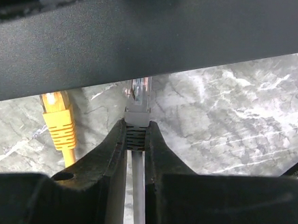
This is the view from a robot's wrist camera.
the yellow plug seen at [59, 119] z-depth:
13.1 cm
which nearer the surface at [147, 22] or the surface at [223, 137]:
the surface at [147, 22]
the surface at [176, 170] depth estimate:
8.2 cm
